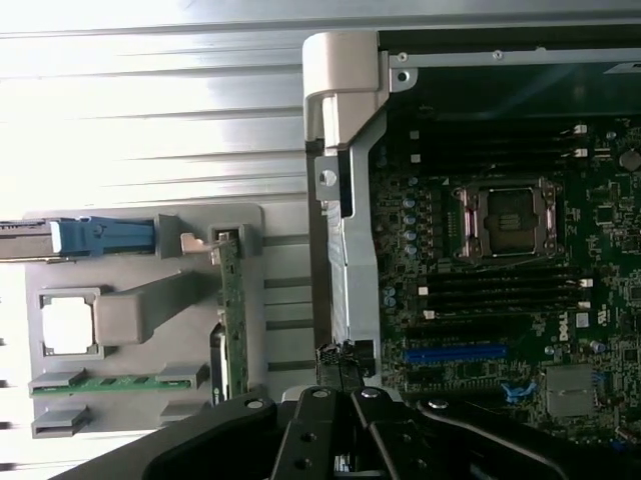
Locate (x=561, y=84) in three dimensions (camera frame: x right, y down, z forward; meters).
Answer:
(0.168, -0.111, 0.271)

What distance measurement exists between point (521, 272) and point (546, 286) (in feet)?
0.089

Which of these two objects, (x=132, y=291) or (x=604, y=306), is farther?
(x=604, y=306)

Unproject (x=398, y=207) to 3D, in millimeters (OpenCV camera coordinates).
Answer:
(70, -33, 353)

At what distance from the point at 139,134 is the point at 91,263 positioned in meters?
0.127

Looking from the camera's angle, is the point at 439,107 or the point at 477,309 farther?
the point at 477,309

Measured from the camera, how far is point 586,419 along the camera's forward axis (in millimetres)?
364

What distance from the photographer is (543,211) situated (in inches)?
13.84

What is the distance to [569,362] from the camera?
0.363m

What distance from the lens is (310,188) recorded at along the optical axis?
0.352m

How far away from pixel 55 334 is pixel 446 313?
0.345 metres

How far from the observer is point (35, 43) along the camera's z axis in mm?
360

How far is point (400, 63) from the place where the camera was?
0.662 feet

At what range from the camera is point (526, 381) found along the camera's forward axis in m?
0.362

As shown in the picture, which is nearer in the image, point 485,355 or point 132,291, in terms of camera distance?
point 132,291

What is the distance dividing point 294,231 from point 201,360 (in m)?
0.149

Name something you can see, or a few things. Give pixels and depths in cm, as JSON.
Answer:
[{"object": "thin green strip", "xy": [231, 300], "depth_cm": 30.0}, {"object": "motherboard", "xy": [500, 300], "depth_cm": 35.7}]

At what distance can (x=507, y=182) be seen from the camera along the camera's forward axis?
353 millimetres
